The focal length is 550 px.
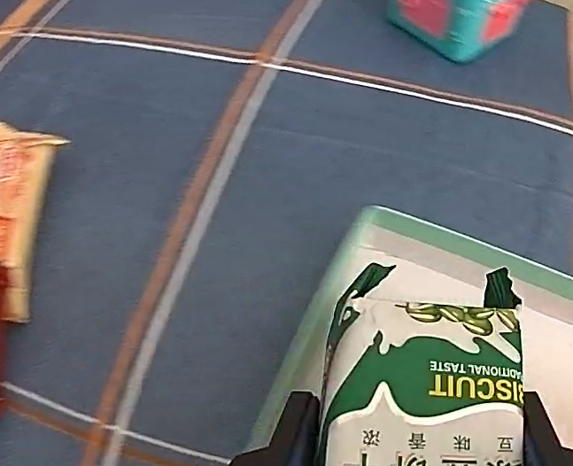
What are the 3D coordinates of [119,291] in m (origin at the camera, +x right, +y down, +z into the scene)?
(-0.080, 0.026, 0.250)

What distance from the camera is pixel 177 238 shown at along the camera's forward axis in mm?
263

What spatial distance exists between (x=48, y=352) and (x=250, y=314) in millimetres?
99

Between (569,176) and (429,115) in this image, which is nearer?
(569,176)

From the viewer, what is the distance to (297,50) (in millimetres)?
335

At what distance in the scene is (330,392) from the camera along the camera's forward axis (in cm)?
9.9

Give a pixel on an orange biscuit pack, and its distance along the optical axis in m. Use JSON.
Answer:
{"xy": [0, 200], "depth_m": 0.246}

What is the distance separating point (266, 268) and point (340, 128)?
0.095 metres

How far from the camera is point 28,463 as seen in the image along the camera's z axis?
0.207 meters

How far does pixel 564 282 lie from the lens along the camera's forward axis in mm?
216

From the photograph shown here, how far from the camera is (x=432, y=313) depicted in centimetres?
10.6

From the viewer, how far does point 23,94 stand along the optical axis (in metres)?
0.325

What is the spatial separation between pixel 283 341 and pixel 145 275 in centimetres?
7.4

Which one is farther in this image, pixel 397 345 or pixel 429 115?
pixel 429 115

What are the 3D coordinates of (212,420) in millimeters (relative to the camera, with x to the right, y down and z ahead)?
(-33, 76, 216)

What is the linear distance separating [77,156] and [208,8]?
0.148m

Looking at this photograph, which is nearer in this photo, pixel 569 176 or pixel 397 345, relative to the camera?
pixel 397 345

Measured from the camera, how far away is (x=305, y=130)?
297 mm

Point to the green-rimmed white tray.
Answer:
(483, 264)
